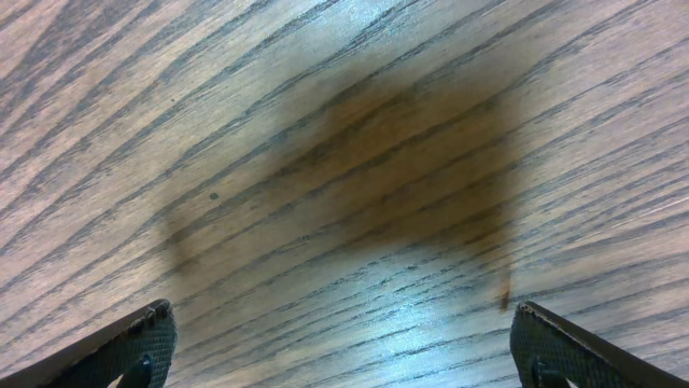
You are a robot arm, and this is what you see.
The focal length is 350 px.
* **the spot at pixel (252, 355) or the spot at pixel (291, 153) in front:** the spot at pixel (291, 153)
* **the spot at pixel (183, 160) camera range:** 9.8 cm
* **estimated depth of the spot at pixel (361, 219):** 9.8 cm
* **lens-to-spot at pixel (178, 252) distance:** 10.6 cm
